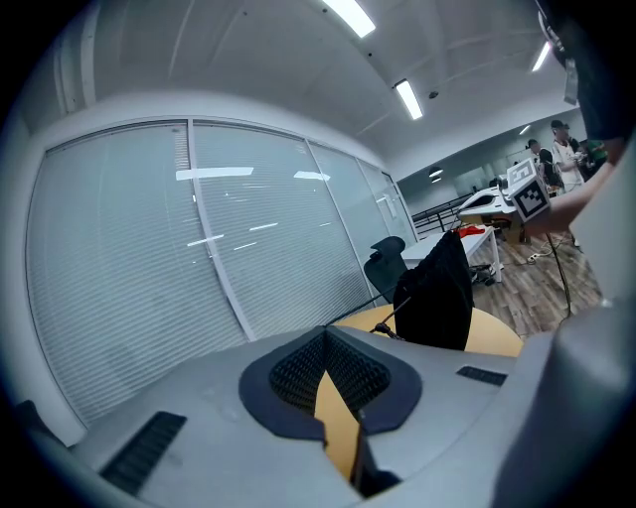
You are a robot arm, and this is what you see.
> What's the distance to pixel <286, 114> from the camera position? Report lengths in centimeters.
128.3 cm
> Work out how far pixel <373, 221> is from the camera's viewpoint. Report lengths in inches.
74.7 in
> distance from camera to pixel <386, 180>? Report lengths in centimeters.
309.1 cm
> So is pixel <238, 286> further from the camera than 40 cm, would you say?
yes
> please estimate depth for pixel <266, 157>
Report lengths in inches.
38.8 in
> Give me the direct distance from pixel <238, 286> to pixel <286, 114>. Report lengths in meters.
1.796 m
